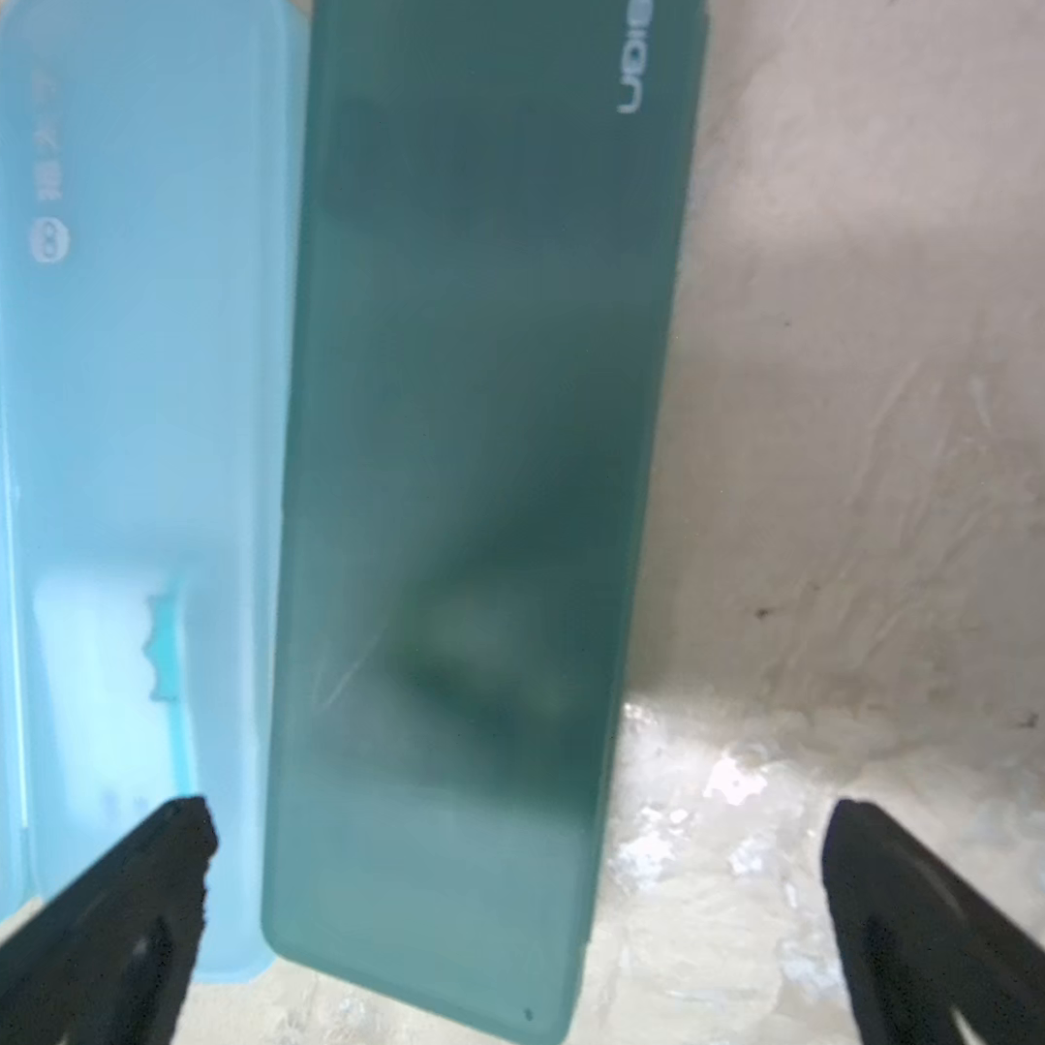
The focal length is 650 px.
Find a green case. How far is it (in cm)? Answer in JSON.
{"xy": [511, 24], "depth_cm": 11.4}
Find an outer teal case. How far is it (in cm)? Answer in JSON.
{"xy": [34, 205], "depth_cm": 14.6}
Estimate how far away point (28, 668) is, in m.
0.16
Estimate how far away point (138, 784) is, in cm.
16.0
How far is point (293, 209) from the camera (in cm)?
13.8
